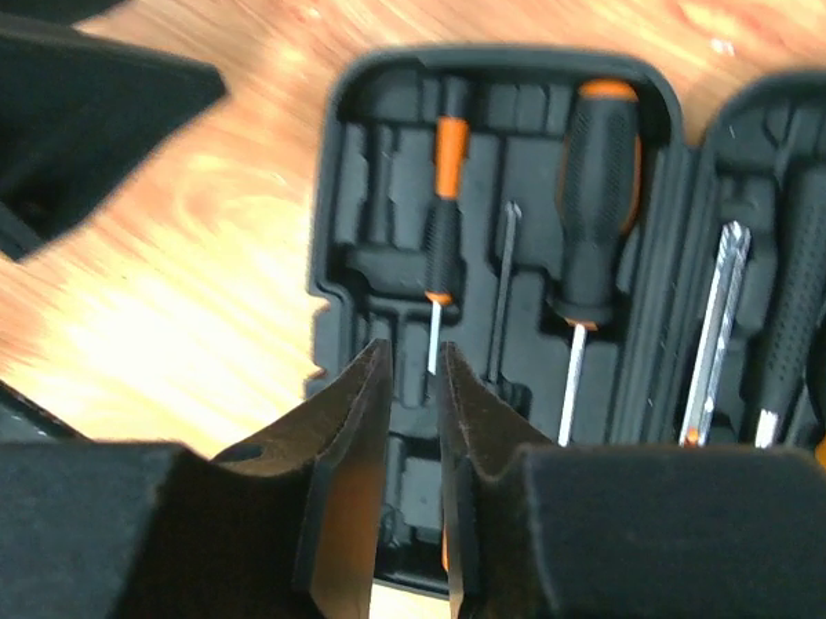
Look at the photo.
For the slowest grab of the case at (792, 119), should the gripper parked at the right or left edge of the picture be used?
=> left
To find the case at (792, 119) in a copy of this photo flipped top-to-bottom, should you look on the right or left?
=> right
